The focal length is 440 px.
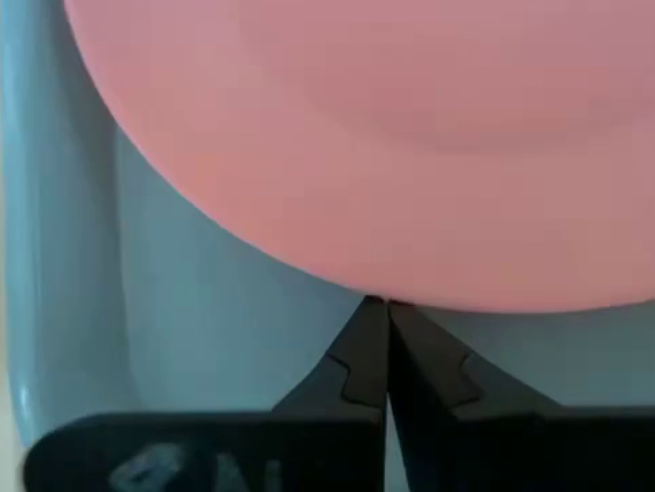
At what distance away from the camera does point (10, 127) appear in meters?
0.133

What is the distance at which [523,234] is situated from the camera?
105 mm

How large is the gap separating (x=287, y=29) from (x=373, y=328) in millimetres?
95

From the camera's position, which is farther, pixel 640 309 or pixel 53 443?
pixel 640 309

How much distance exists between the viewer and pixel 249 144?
121mm

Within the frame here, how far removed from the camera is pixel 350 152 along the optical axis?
0.396 feet

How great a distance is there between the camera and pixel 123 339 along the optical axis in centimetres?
13.6

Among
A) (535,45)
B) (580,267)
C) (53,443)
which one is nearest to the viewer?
(53,443)

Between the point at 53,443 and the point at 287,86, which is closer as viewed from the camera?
the point at 53,443

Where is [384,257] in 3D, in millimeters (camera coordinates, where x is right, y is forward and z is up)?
(14, 106, -3)

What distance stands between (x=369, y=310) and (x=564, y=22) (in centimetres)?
9.8

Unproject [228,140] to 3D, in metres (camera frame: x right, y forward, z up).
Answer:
(-0.026, 0.121, 0.028)

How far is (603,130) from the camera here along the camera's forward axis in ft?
0.373

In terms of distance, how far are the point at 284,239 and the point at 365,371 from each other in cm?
5.1

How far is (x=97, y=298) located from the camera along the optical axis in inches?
5.36

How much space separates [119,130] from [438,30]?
0.104 metres

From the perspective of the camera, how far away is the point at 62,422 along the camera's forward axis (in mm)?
123

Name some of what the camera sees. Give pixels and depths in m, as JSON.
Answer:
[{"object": "plate", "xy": [459, 123], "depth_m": 0.122}]
